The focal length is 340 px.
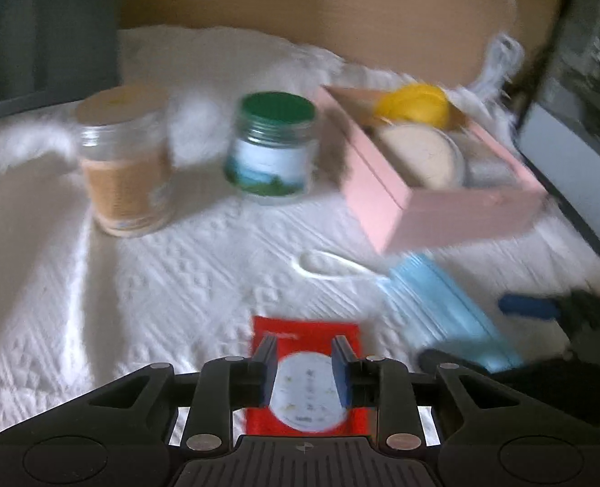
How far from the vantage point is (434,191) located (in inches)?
9.07

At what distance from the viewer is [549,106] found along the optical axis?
1.234ft

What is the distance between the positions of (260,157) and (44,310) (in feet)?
0.656

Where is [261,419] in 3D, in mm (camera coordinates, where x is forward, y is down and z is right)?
(166, 96, -21)

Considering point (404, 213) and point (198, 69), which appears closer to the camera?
point (404, 213)

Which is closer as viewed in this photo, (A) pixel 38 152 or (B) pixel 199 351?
(B) pixel 199 351

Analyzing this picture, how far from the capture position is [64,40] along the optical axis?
20.0 cm

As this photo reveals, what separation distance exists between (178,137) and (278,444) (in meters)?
0.333

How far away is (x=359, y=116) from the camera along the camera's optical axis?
37.6 cm

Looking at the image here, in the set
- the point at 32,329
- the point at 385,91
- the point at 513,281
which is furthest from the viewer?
the point at 385,91

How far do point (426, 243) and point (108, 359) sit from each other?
25.4 centimetres

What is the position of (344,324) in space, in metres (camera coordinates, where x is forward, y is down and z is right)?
(0.219, 0.054, 0.030)

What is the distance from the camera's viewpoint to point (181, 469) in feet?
0.165

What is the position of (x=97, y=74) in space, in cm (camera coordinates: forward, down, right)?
(23.1, -15.1, -17.6)

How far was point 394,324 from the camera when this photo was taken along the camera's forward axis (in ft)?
0.739

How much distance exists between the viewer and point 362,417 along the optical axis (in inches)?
6.84

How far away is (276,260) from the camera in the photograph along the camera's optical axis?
0.826 feet

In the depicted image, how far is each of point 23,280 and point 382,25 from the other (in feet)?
1.600

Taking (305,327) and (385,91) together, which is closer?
(305,327)

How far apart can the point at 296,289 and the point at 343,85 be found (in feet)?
0.927

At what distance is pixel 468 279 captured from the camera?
10.53 inches

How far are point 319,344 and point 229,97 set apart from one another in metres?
0.276

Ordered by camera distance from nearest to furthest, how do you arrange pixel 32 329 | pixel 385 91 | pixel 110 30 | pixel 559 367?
1. pixel 559 367
2. pixel 32 329
3. pixel 110 30
4. pixel 385 91
